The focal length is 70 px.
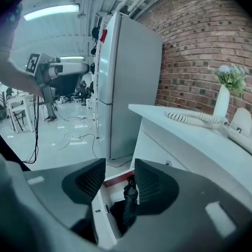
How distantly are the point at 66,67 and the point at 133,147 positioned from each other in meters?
0.944

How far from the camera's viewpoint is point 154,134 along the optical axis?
226 mm

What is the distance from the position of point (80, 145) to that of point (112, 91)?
3.046 ft

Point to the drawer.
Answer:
(97, 217)

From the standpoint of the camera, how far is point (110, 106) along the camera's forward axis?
560 mm

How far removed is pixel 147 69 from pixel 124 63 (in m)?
0.236

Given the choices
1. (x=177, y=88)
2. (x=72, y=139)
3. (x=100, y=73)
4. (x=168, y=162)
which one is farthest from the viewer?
(x=72, y=139)

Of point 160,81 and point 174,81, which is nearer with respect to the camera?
point 174,81

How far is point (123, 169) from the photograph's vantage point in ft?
2.527

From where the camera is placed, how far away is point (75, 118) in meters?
1.837

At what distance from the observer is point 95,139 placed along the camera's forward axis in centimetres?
118.9

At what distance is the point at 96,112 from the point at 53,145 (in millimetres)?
867

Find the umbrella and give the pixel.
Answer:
(128, 202)

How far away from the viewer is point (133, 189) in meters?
0.321

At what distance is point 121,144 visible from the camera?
0.798 m

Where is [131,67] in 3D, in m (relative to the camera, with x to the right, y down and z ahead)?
(0.047, -0.462, 0.494)

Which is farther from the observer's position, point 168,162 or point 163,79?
point 163,79

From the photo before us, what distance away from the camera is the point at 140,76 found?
56.7cm

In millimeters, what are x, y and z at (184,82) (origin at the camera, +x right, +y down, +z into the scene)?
(514, -370, 505)
